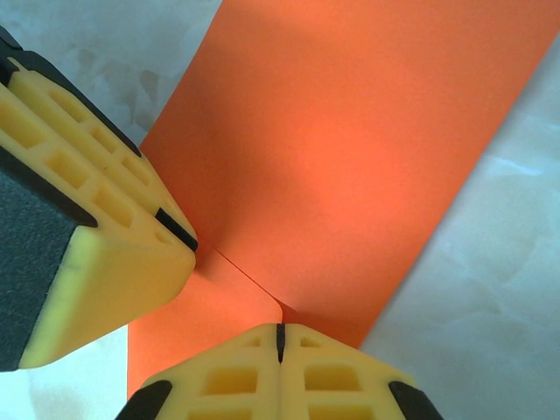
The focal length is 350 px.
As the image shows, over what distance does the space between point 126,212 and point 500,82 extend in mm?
100

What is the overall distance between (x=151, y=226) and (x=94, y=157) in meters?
0.023

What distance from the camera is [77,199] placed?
0.066 meters

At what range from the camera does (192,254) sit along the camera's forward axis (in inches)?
3.73

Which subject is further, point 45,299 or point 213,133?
point 213,133

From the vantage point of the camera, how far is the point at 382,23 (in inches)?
4.01

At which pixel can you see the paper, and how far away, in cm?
(350, 149), 9.9 cm

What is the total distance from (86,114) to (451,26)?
10.5 cm

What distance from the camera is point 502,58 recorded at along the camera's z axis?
9.0 centimetres

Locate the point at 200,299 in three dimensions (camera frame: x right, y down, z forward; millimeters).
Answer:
(-25, 27, 106)

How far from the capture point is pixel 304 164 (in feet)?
0.336

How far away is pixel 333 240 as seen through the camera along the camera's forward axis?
9.7 centimetres

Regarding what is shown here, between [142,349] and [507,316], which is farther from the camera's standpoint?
[142,349]

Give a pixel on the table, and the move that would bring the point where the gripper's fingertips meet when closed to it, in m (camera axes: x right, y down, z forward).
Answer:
(490, 289), offset (0.051, -0.017, -0.010)

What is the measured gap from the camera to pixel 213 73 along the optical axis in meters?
0.118

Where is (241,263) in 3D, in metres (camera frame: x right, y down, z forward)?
(-0.012, 0.015, 0.104)

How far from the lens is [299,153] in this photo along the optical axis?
4.07 inches

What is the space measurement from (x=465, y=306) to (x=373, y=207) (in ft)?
0.110

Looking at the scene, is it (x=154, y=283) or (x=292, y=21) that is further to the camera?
(x=292, y=21)
